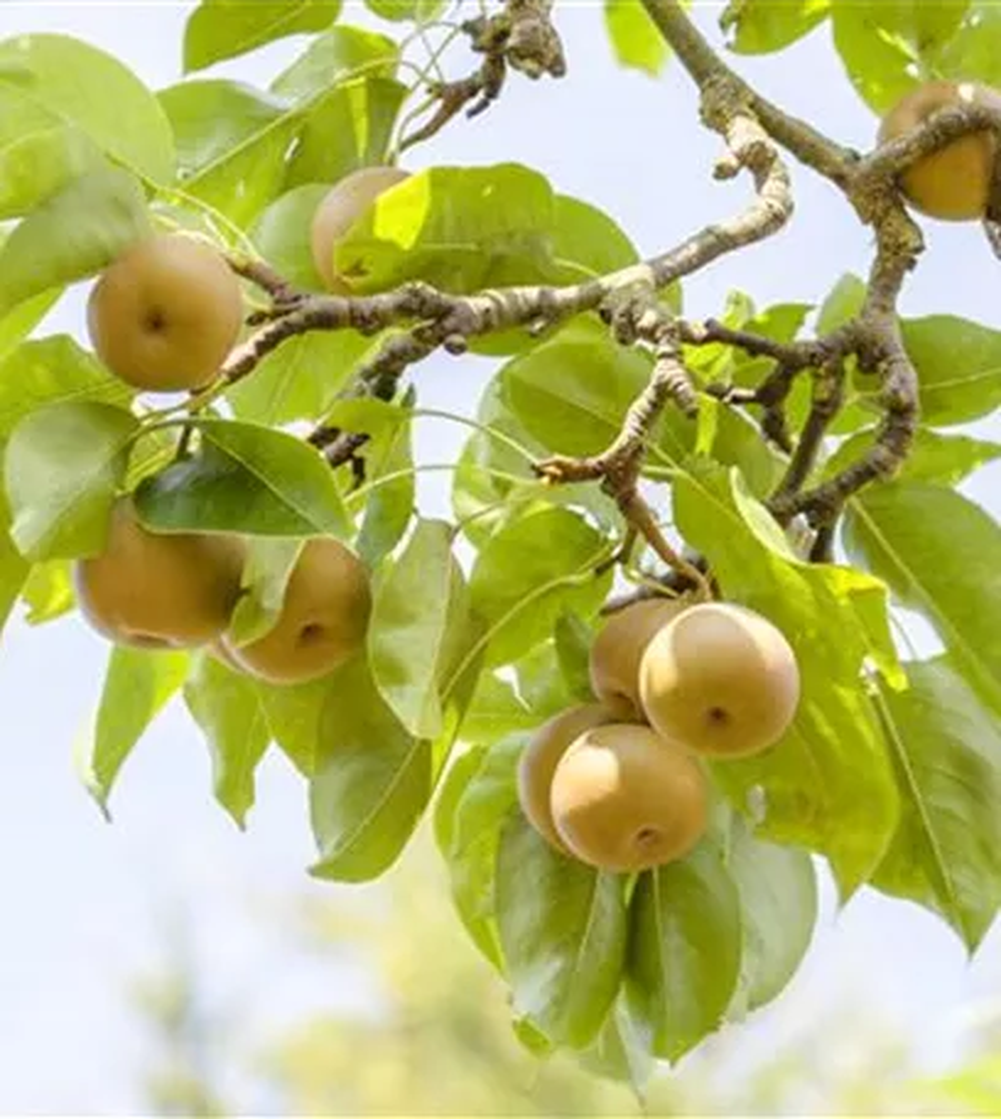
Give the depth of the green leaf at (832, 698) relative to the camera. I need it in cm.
146.8 centimetres.
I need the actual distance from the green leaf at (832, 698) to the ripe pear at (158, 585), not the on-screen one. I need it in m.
0.285 metres.
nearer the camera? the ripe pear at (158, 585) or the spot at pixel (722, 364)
The ripe pear at (158, 585).
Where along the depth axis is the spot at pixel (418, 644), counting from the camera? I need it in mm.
1457 millimetres.
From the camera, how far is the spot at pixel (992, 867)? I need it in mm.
1630 millimetres.
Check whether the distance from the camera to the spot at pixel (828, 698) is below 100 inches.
Yep.
